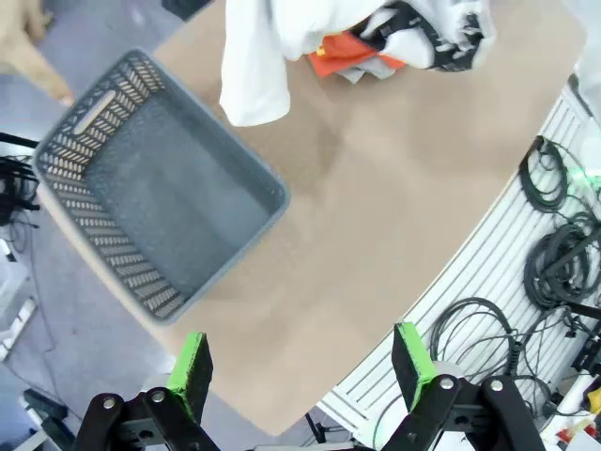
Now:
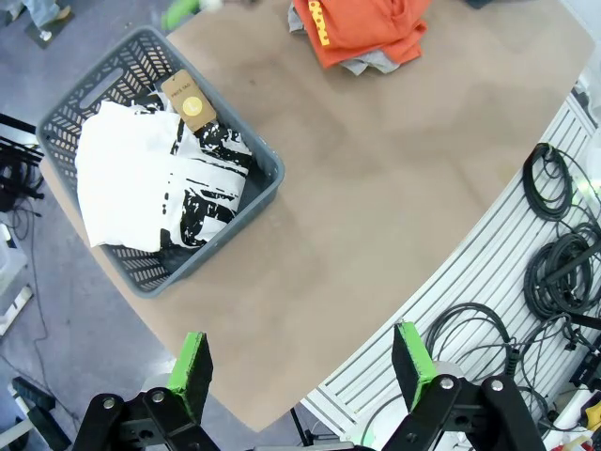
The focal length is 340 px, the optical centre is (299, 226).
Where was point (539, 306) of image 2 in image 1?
[539, 297]
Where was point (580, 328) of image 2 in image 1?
[580, 316]
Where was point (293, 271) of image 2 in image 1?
[301, 283]
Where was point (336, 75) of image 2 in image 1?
[331, 82]
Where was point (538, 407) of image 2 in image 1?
[541, 393]
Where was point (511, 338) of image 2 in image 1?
[513, 330]
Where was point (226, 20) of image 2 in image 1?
[217, 29]
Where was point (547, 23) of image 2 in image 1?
[540, 14]
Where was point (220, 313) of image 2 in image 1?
[232, 328]
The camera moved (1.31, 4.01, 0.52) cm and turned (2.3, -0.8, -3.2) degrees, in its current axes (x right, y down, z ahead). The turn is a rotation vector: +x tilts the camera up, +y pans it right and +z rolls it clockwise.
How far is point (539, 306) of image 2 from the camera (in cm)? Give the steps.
Match in image 1: (539, 297)
Lens distortion: too large to triangulate
Estimated depth ≈ 60.7 cm
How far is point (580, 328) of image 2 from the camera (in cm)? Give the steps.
Match in image 1: (580, 316)
Lens distortion: too large to triangulate
Estimated depth ≈ 60.9 cm
